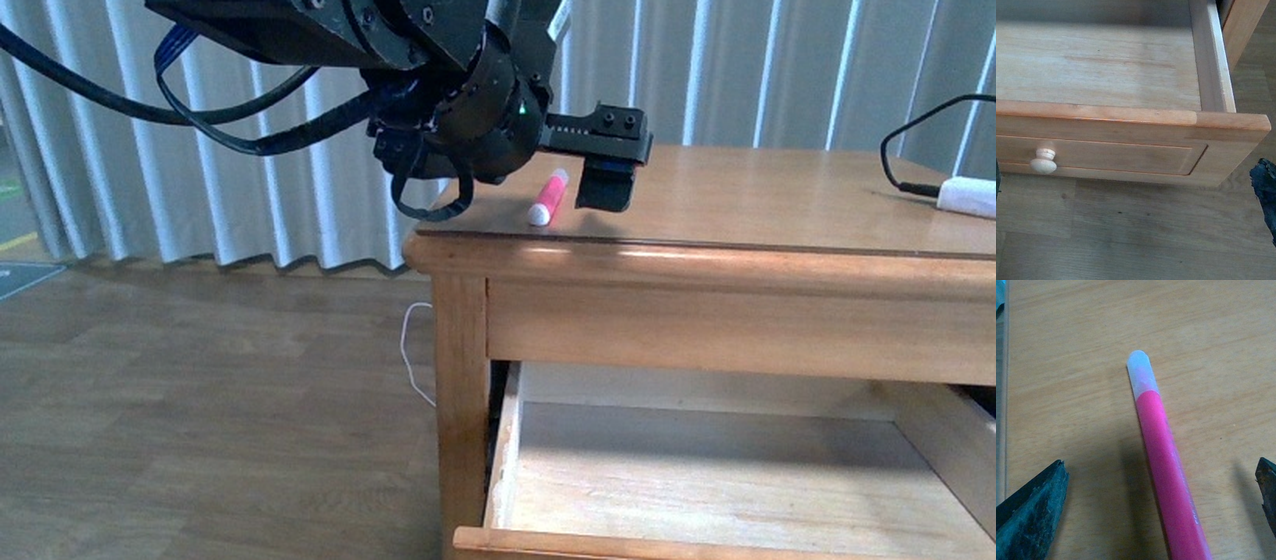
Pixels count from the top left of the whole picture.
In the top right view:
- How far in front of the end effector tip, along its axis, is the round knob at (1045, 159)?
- 14.5 cm
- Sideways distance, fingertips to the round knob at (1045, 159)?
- 5.4 cm to the left
